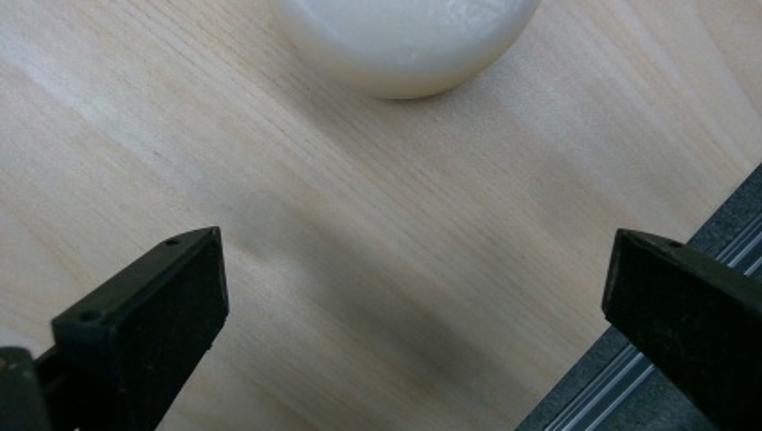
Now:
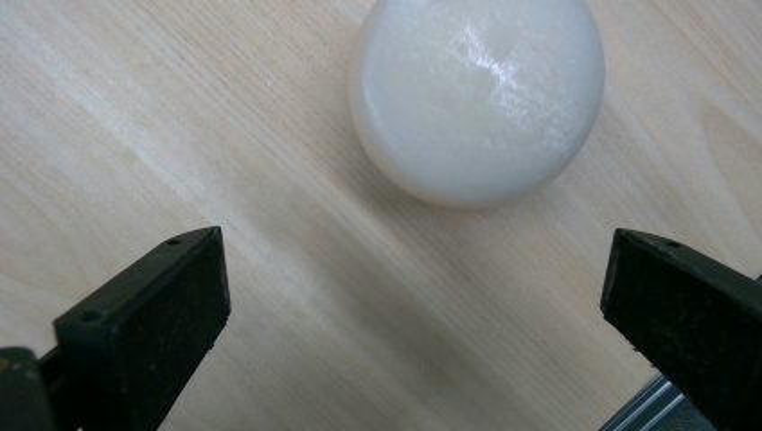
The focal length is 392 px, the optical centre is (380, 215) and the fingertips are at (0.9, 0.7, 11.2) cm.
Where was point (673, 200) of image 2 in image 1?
[662, 83]
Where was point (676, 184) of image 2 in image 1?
[664, 62]
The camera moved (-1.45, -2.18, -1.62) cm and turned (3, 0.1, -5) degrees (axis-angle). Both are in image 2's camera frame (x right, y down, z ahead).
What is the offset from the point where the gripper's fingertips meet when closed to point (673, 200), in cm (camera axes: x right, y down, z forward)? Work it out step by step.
Match in image 1: (662, 83)
Lens distortion: small
Without the rotation = (662, 83) rotated by (-3, -0.1, 5) degrees = (666, 130)
Disparity in y = 130 - 200 = -70 px
Pixels from centre = 130 - 215 = -85 px
Depth = (focal length * move down - pixels from centre * move ahead) / disparity = (392 * (-2.18) - (-85) * (-1.62)) / (-70) = (-854.56 - 137.7) / (-70) = -992.26 / (-70) = 14.2 cm
Right of the camera = (x - centre x) * depth / focal length = (673 - 380) * 14.2 / 392 = 10.6 cm
Down from the camera = (y - centre y) * depth / focal length = (200 - 215) * 14.2 / 392 = -0.5 cm
Offset = (right, down, depth) - fingertips = (10.6, -0.5, 14.2) - (0.9, 0.7, 11.2) = (9.7, -1.2, 3.0) cm
Would the fingertips close on that exact spot? no
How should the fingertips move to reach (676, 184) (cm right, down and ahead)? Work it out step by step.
Match in image 1: (664, 62)
Lens distortion: small
Without the rotation = (664, 62) rotated by (-3, -0.1, 5) degrees = (669, 110)
Disparity in y = 110 - 184 = -74 px
Pixels from centre = 110 - 215 = -105 px
Depth = (focal length * move down - pixels from centre * move ahead) / disparity = (392 * (-2.18) - (-105) * (-1.62)) / (-74) = (-854.56 - 170.1) / (-74) = -1024.66 / (-74) = 13.8 cm
Right of the camera = (x - centre x) * depth / focal length = (676 - 380) * 13.8 / 392 = 10.4 cm
Down from the camera = (y - centre y) * depth / focal length = (184 - 215) * 13.8 / 392 = -1.1 cm
Offset = (right, down, depth) - fingertips = (10.4, -1.1, 13.8) - (0.9, 0.7, 11.2) = (9.5, -1.8, 2.6) cm
Would the fingertips close on that exact spot? no
